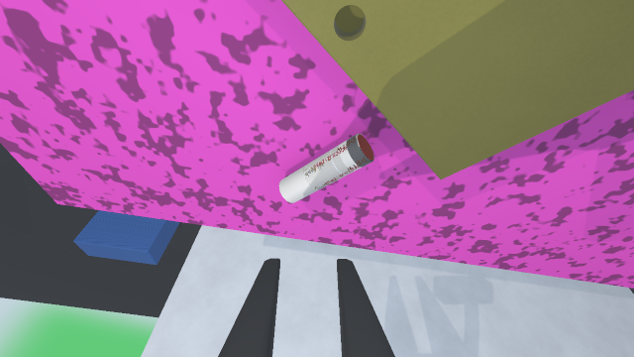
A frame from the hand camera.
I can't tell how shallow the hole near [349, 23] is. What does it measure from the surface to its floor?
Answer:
0.3 inches
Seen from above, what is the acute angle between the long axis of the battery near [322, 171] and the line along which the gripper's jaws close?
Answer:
43 degrees
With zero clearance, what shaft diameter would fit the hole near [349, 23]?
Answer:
0.3 inches
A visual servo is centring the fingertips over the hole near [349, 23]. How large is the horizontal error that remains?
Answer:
3.8 inches
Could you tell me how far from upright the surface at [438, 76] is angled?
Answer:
90 degrees
